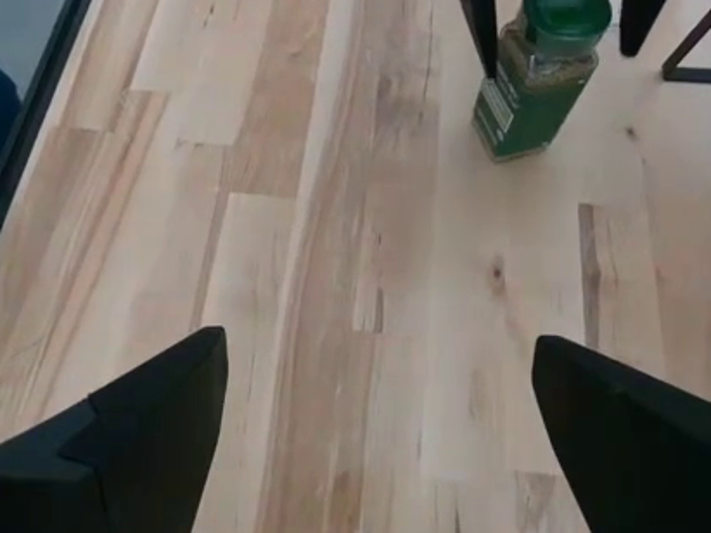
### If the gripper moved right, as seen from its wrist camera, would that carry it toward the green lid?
Yes.

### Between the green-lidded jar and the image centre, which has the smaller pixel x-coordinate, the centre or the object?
The centre.

